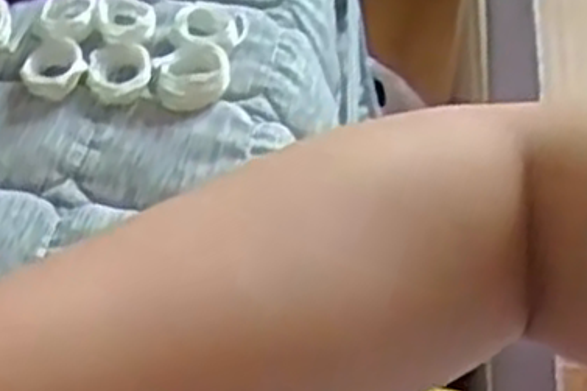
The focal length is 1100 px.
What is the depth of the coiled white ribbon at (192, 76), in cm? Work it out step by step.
Opposite edges: (156, 76), (230, 75)
True size ≈ 3.1 cm
Size in pixels = √((230 - 156)² + (76 - 75)²) = 74 px
Depth = focal length · true size / size in pixels = 1100 · 3.1 / 74 = 46.1 cm
